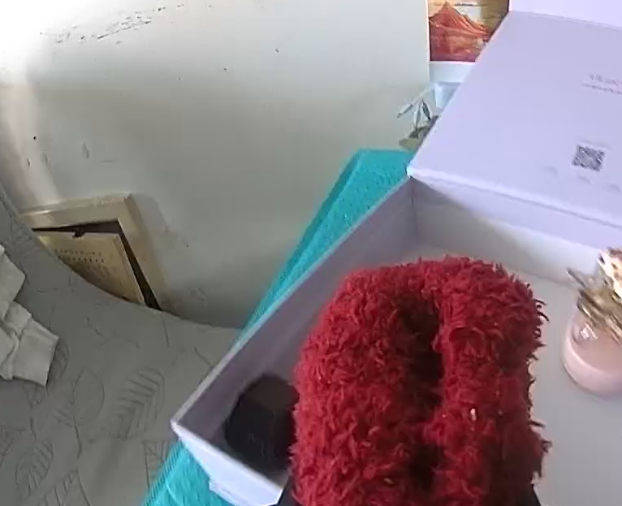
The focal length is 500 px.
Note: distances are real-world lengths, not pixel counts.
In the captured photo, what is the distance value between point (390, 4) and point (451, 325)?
488 mm

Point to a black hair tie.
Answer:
[259,421]

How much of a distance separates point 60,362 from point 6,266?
16.7 centimetres

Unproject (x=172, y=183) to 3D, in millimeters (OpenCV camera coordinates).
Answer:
(-211, -109, 737)

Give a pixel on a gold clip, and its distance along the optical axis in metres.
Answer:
[612,328], 0.216 metres

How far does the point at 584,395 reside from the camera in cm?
23.1

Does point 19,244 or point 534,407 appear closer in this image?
point 534,407

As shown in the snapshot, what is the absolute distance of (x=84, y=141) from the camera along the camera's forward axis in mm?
730

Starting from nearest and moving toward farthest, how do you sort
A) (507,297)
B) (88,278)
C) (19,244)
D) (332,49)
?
(507,297), (332,49), (19,244), (88,278)

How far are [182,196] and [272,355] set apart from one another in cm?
54.5

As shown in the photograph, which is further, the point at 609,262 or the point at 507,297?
the point at 609,262

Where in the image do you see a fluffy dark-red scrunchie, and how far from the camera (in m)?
(417, 458), 0.088 m

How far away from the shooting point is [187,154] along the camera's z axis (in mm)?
696

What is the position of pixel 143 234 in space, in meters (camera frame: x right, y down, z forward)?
(-0.284, -0.038, 0.815)

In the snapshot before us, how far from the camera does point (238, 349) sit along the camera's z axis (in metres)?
0.233

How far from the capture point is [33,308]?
688 mm

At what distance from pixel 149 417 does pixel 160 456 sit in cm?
6.7

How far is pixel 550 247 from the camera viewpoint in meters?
0.292

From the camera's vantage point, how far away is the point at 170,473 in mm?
252

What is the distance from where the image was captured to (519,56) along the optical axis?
36.5 centimetres
